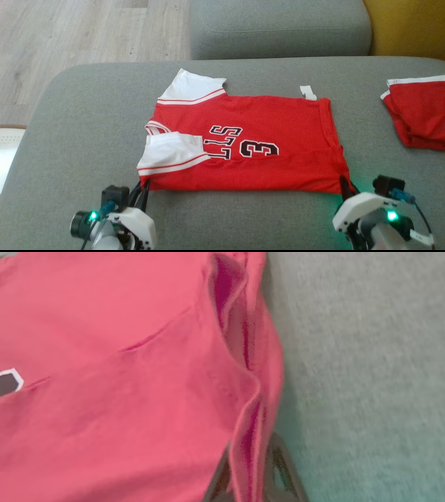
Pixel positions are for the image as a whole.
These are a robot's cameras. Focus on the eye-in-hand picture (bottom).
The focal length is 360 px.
The camera's distance to pixel [265, 284] comes out to 0.172 m.
The estimated depth of pixel [324, 369] from the camera is 0.132 m.
Of the two, pixel [138, 271] and pixel [143, 460], the farther is pixel [138, 271].
The scene depth at pixel [107, 360] is 0.161 m.
Pixel [193, 258] is at a depth of 0.197 m.
From the viewpoint of this photo, pixel [46, 359] is 0.179 m away.
